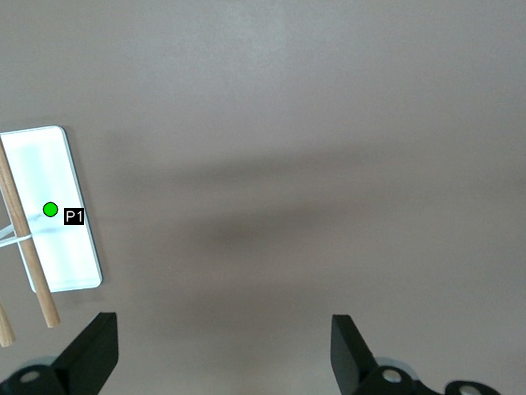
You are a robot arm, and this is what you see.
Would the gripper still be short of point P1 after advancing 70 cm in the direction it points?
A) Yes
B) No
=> B
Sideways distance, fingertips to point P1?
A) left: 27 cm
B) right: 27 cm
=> A
